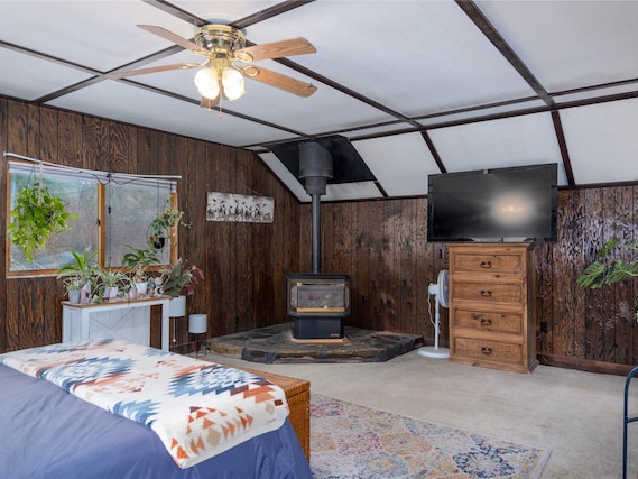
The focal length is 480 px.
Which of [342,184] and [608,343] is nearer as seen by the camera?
[608,343]

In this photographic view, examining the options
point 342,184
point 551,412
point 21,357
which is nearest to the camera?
point 21,357

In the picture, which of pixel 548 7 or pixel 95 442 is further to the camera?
pixel 548 7

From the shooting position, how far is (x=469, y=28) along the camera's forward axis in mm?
2447

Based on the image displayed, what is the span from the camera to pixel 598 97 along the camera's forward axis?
3.55 m

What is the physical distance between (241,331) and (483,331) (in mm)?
2640

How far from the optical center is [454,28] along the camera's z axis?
2.45 metres

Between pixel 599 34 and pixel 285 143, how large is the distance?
322cm

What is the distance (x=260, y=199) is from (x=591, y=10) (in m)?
4.07

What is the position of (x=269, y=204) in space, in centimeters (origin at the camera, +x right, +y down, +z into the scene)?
(-61, -43, 591)

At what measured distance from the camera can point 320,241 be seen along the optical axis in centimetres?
545

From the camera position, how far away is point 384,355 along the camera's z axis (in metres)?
4.74

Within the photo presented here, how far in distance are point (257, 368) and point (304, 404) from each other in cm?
217

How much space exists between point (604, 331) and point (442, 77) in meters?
2.88

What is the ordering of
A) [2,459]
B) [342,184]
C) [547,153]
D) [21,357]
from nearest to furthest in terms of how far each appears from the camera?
[2,459] < [21,357] < [547,153] < [342,184]

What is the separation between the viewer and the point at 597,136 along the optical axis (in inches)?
155

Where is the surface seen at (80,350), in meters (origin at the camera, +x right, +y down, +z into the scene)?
(-1.19, 0.55, 2.36)

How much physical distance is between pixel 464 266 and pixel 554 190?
103 cm

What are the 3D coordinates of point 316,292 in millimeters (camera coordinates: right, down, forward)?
(-26, 557, 5067)

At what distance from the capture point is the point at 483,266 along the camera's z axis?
4.52 m

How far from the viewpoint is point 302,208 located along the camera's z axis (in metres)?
6.43

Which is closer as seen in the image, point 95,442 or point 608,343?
point 95,442

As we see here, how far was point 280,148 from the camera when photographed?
5389 mm
